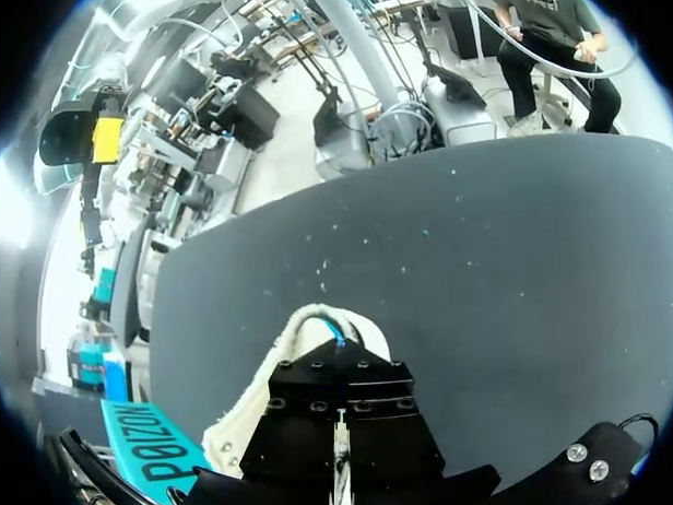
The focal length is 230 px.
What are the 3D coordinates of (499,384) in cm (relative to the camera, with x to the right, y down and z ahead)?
(11.3, 9.1, 11.1)

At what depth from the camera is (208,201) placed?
1965mm

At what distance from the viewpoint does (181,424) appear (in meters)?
0.262

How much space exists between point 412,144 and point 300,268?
3.022 feet

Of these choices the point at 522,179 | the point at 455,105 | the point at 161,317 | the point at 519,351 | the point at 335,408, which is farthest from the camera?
the point at 455,105

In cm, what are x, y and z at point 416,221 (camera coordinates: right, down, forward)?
(6.8, -2.7, 18.6)

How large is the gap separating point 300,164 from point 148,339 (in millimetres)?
1442

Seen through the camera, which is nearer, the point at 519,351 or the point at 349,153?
the point at 519,351

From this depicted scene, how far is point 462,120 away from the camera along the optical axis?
0.667 meters

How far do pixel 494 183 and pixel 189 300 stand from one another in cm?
45.5

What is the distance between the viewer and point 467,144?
7.23 inches

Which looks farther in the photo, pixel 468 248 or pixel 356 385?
pixel 468 248

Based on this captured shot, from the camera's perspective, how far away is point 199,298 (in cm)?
32.0

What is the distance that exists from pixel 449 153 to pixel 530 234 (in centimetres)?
10.8

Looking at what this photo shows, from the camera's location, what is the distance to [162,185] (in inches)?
119.45

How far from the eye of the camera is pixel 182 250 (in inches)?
16.52

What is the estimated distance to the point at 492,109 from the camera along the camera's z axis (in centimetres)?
92.5

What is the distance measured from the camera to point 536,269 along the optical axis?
4.83 inches

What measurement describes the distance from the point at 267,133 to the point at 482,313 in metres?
2.203

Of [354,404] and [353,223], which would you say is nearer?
[354,404]

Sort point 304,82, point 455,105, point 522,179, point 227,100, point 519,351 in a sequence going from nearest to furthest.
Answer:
point 519,351
point 522,179
point 455,105
point 227,100
point 304,82

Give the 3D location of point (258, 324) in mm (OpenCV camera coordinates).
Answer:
(-86, 78, 235)

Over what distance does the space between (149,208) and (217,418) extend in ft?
12.623
